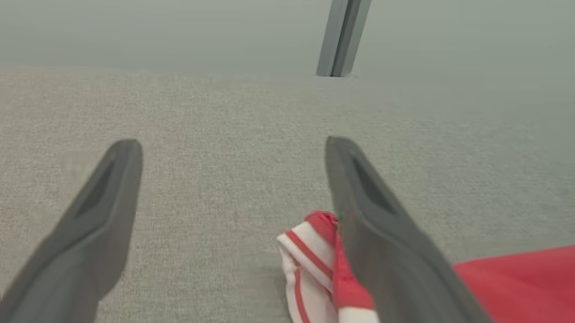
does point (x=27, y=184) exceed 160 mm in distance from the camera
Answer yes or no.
Yes

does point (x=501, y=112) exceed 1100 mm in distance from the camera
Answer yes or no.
No

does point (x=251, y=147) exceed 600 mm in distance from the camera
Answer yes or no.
No

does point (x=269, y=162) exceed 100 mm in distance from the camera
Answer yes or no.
Yes

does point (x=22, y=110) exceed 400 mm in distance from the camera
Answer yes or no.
No

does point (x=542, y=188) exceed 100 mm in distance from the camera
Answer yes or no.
Yes

